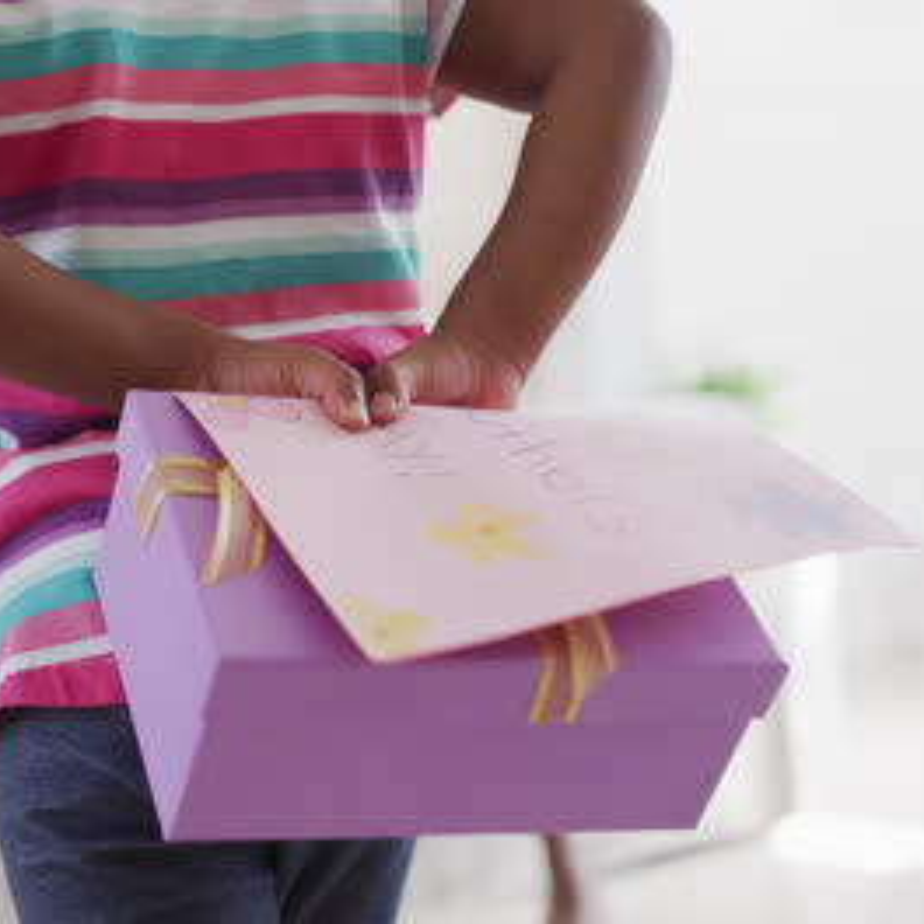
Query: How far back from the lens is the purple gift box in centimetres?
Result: 65.8
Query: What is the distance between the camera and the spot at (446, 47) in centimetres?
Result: 86.1
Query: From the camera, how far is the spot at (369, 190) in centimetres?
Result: 84.2
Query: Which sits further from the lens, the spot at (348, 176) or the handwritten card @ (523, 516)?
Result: spot at (348, 176)
